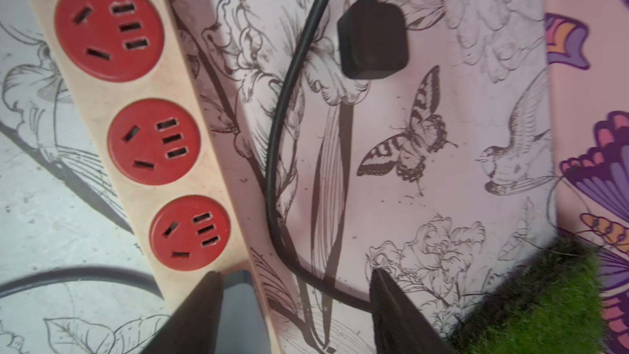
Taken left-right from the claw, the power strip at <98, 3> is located 7.7 centimetres to the left.
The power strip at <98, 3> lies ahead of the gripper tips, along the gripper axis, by 4.6 centimetres.
